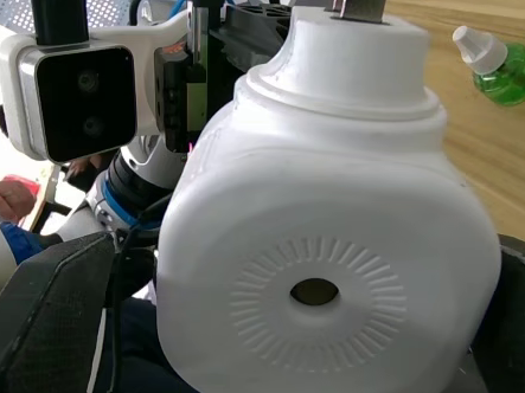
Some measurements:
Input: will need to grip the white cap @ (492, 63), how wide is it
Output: About 3 cm.
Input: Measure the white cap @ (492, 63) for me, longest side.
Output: About 5 cm.
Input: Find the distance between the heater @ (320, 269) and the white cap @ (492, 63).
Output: About 36 cm.
